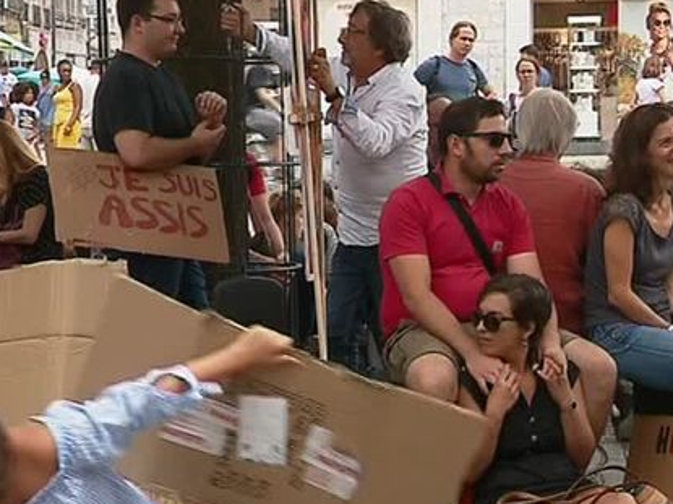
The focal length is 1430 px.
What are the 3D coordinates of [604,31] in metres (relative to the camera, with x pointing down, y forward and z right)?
(-3.12, 20.29, 3.79)

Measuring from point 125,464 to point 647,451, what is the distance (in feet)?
6.80

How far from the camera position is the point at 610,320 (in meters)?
4.62

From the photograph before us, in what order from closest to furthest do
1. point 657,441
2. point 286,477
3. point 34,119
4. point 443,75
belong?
1. point 286,477
2. point 657,441
3. point 443,75
4. point 34,119

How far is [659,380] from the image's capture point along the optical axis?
14.6ft

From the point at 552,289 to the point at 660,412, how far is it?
0.54 metres

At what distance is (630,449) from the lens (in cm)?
471

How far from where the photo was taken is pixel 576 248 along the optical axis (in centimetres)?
481

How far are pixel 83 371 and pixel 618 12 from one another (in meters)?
18.2

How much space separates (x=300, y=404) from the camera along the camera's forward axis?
3.06 metres

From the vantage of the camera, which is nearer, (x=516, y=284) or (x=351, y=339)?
(x=516, y=284)

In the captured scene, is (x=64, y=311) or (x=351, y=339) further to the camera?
(x=351, y=339)

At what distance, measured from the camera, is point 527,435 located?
4.17 m

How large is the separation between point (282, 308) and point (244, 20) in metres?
1.01

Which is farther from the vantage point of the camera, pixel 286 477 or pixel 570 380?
pixel 570 380

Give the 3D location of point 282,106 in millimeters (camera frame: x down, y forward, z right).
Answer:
(-532, 5221, -195)

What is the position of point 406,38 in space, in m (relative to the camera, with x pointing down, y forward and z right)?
(-0.78, 5.21, 0.25)

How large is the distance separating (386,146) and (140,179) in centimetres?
99

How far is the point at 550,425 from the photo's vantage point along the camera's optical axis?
4193mm

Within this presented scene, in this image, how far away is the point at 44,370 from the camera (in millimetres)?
3852

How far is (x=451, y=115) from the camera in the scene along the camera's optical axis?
451 centimetres

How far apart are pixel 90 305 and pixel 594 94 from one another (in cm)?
1562

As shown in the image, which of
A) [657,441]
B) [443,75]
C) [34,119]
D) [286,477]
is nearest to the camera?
[286,477]
